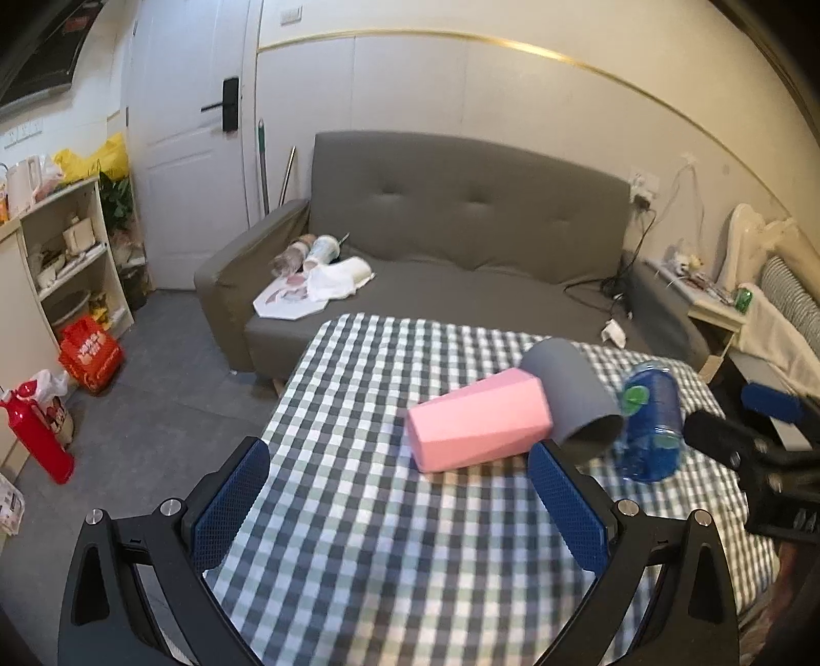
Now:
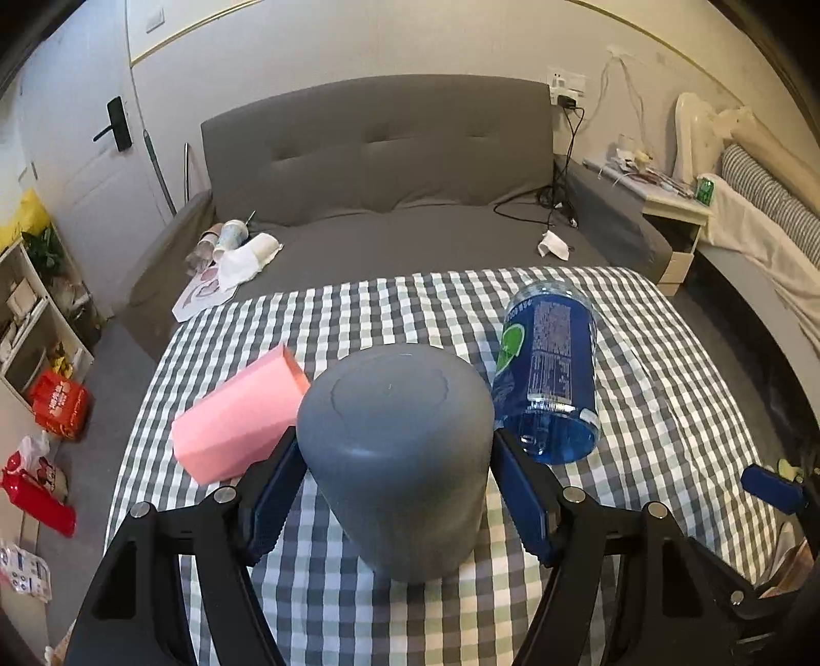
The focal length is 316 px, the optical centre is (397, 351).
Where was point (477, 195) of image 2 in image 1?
[551, 273]
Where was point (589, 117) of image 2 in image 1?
[657, 219]
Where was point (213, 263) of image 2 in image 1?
[301, 271]
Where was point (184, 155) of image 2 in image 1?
[288, 158]
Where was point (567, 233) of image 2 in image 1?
[624, 324]
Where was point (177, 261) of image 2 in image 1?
[265, 257]
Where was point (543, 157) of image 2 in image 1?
[613, 250]
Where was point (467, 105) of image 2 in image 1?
[560, 189]
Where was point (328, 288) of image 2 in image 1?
[481, 330]
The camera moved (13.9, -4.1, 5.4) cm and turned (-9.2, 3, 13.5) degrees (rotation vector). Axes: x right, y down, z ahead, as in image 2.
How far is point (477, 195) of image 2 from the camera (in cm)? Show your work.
Match in image 1: (551, 273)
Lens distortion: too large to triangulate
Depth ≈ 89.9 cm
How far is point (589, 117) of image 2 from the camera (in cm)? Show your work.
Match in image 1: (657, 219)
Lens distortion: too large to triangulate
Depth ≈ 77.9 cm
